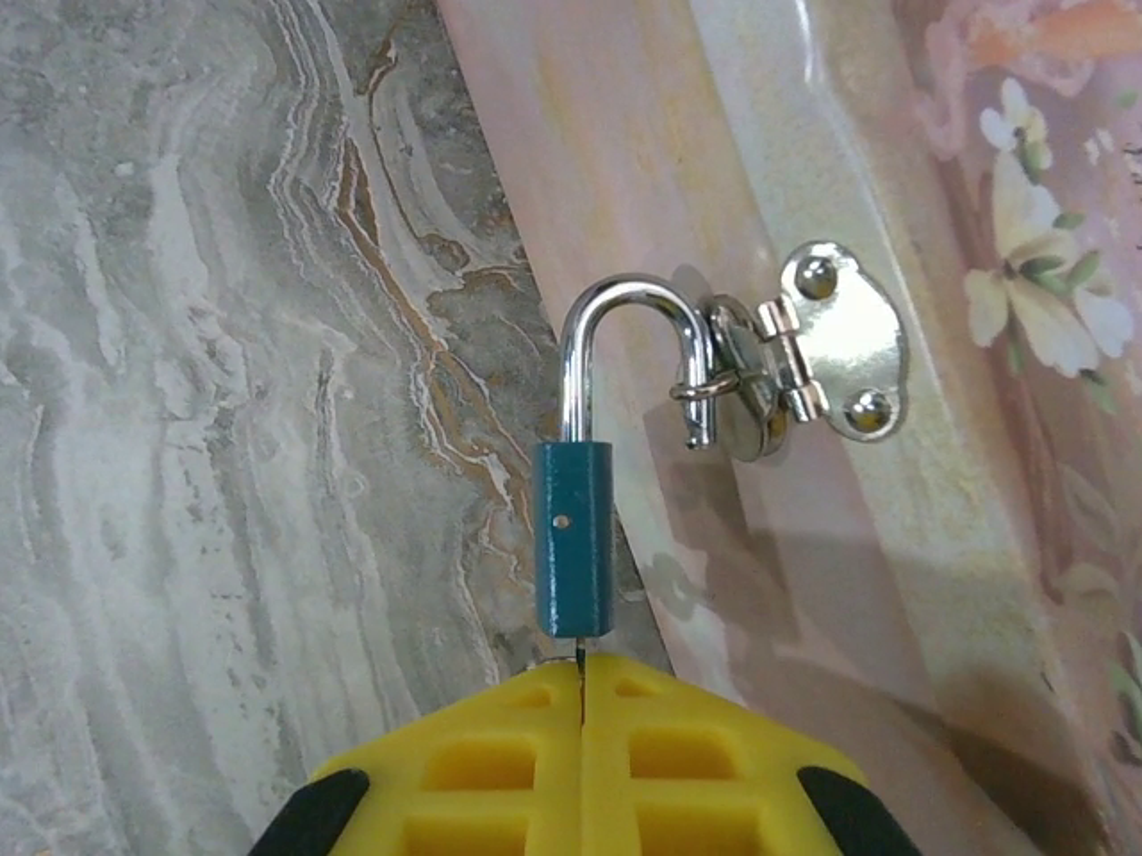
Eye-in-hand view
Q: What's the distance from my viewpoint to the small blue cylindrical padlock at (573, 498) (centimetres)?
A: 8.7
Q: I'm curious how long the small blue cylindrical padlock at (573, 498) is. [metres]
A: 0.024
